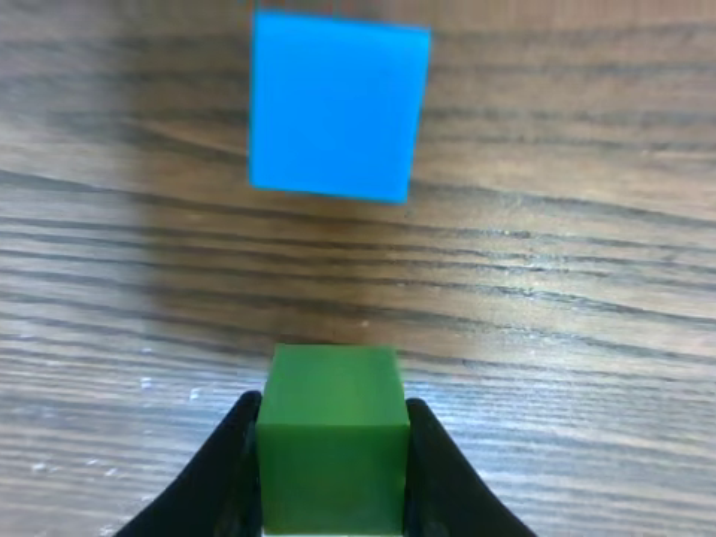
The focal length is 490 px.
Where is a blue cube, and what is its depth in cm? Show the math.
Position in the image: (340, 67)
Endpoints: (253, 98), (419, 116)
Span in pixels = √((419 − 253)² + (116 − 98)²) = 167 px
Physical span ≈ 2.6 cm
Distance = focal length × physical span ÷ span in pixels = 490 × 2.6 ÷ 167 = 7.6 cm
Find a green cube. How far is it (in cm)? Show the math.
Position in the image: (334, 418)
Endpoints: (256, 438), (407, 441)
Span in pixels = √((407 − 256)² + (441 − 438)²) = 151 px
Physical span ≈ 2.5 cm
Distance = focal length × physical span ÷ span in pixels = 490 × 2.5 ÷ 151 = 8.1 cm
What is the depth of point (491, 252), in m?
0.109
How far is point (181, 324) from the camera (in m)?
0.120
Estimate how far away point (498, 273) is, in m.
0.111
